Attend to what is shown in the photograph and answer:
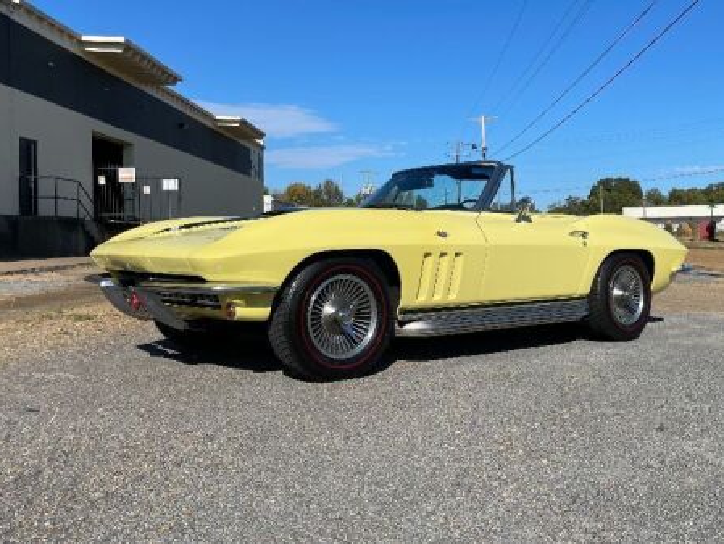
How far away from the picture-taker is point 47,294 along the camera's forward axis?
11098mm

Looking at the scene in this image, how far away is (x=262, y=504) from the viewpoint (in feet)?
9.95

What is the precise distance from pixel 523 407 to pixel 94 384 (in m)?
2.50

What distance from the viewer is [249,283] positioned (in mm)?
4680

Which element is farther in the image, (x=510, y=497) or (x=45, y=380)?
(x=45, y=380)

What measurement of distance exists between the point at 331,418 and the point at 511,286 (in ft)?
7.43

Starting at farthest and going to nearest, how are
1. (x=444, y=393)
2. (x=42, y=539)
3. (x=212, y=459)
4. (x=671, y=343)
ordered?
(x=671, y=343) > (x=444, y=393) > (x=212, y=459) > (x=42, y=539)

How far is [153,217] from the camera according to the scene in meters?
34.7

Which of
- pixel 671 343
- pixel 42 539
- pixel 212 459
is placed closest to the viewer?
pixel 42 539

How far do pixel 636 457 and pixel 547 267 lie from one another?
9.16 feet

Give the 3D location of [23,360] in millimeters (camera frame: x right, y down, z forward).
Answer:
(-2307, 605, 5808)

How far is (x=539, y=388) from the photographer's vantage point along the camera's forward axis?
4878 millimetres

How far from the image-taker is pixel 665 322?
8224mm

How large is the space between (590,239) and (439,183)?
1.29m

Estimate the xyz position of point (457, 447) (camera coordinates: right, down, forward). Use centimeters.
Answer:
(42, 78, 370)

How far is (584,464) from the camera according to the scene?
137 inches

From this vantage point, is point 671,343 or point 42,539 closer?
point 42,539

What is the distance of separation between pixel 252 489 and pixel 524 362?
9.80ft

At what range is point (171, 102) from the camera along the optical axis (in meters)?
37.2

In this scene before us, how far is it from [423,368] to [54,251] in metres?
20.3

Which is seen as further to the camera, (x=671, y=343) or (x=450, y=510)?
(x=671, y=343)

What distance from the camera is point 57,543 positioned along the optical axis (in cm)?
271

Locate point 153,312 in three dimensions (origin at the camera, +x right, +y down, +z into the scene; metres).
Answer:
(-1.25, 0.24, 5.07)
